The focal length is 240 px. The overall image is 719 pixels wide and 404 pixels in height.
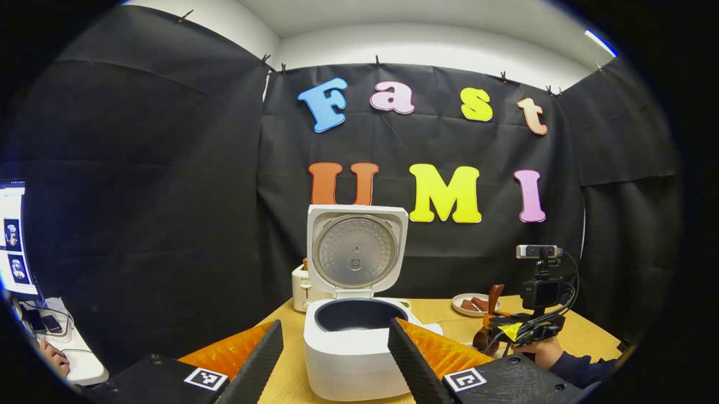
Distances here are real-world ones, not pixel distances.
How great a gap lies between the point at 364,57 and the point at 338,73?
22.6 centimetres

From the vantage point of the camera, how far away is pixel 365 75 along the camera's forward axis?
1087mm

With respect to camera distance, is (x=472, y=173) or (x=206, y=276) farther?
(x=472, y=173)

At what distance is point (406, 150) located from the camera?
1042mm

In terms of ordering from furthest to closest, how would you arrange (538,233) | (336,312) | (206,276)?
(538,233) → (206,276) → (336,312)

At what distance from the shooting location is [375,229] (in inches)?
19.59

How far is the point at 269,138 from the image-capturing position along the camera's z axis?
3.477ft

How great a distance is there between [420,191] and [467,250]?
37.6 centimetres

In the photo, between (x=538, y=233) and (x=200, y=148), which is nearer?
(x=200, y=148)

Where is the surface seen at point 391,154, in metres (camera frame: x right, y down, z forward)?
(0.151, -0.252, 1.049)

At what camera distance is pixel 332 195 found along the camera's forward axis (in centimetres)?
103.7

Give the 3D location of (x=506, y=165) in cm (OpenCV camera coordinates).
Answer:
(73.4, -22.4, 97.3)

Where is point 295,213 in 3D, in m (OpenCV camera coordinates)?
(-0.289, 0.055, 1.015)

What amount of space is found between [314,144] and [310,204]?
33.8 cm

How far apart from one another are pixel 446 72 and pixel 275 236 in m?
1.341

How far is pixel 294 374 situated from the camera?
1.072ft

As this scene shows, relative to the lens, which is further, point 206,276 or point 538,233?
point 538,233

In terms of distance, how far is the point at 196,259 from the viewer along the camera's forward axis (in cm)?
68.0

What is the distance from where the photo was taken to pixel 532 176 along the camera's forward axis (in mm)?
926

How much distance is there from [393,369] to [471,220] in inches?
34.76

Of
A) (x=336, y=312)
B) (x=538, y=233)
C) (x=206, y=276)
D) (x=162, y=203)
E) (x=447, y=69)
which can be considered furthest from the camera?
(x=447, y=69)

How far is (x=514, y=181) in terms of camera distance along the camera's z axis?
95.5 cm

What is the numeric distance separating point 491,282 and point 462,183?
1.825 ft
